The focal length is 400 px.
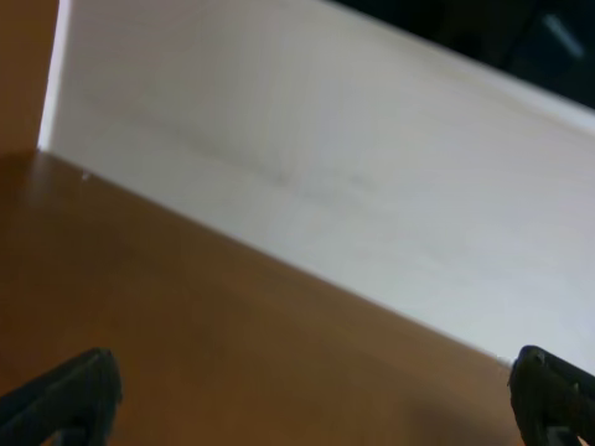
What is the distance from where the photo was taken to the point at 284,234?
2.154 ft

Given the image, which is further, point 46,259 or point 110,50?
point 110,50

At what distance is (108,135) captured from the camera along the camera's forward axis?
68.4 cm

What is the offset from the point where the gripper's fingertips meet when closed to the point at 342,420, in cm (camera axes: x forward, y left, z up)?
(28.9, -3.9, -15.7)

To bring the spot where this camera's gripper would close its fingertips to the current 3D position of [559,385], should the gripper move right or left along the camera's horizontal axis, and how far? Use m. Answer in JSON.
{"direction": "right", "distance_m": 0.046}

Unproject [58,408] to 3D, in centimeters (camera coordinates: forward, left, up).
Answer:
(7.6, 4.4, -3.4)

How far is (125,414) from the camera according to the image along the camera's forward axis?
0.312 m

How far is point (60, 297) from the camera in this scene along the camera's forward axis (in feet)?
1.322

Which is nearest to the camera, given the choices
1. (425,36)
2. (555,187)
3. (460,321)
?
(555,187)

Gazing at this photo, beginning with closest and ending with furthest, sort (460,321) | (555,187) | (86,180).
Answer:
(555,187) < (460,321) < (86,180)

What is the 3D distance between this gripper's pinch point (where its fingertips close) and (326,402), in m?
0.338

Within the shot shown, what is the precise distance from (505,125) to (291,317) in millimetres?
392

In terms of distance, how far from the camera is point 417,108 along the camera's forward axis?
0.562 meters

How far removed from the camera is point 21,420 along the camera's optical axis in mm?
68

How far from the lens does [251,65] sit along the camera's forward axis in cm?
59.9

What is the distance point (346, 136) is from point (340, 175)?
0.058m

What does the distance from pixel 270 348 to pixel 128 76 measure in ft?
1.589

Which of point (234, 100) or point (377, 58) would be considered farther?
point (234, 100)

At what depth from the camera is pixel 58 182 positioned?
62.4 cm

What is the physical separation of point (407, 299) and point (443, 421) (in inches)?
8.91

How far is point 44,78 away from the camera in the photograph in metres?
0.664

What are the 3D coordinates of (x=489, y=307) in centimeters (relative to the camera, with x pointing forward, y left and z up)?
(61.0, -29.9, -13.3)

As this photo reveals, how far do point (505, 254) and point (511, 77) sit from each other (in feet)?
0.830

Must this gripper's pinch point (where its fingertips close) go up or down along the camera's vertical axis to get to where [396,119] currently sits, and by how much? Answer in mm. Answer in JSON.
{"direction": "up", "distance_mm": 183}

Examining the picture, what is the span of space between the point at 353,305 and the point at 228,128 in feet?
1.099

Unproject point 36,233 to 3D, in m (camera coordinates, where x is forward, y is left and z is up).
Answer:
(0.486, 0.305, -0.012)

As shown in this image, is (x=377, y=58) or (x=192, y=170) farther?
(x=192, y=170)
